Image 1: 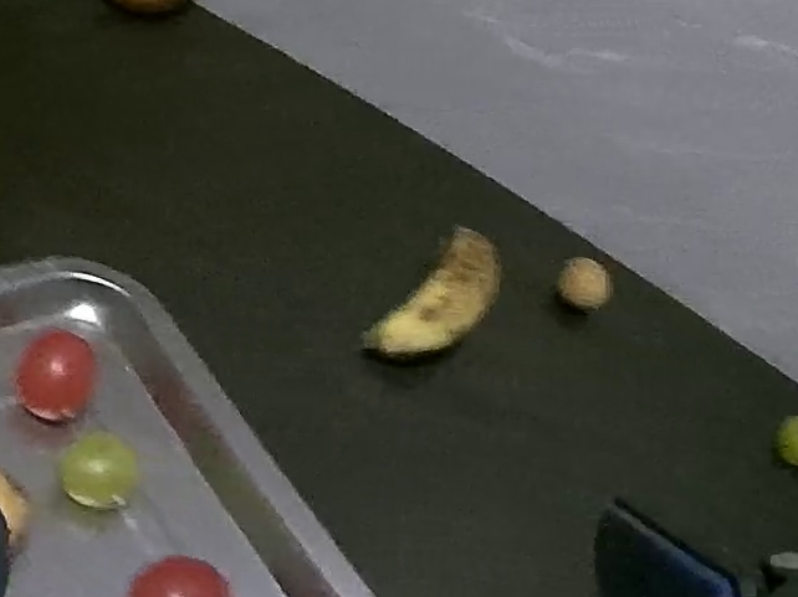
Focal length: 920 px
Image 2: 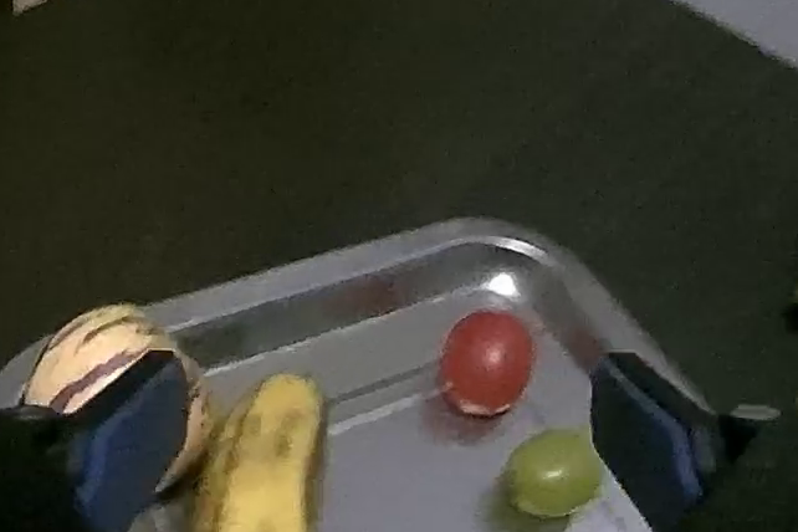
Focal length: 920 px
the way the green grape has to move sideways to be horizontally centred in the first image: right.
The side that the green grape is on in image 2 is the right.
